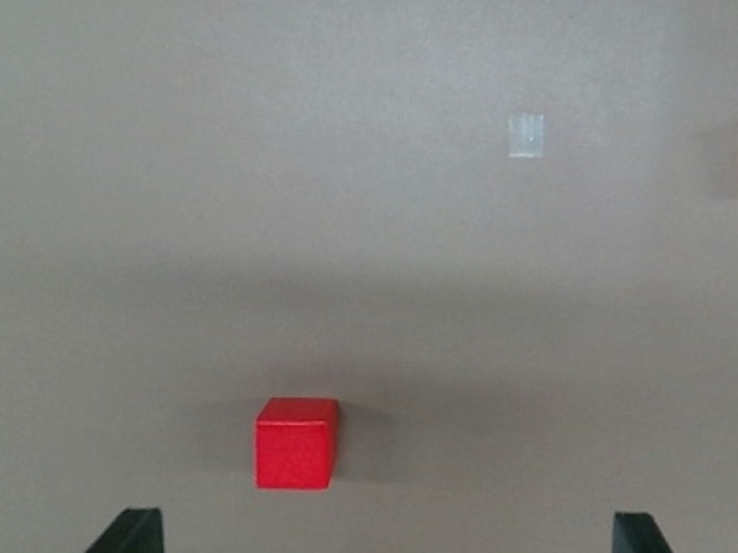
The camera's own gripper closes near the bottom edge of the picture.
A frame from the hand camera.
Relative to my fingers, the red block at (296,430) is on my left.
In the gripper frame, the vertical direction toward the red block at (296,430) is down.
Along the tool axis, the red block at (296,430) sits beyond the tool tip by 33.0cm.
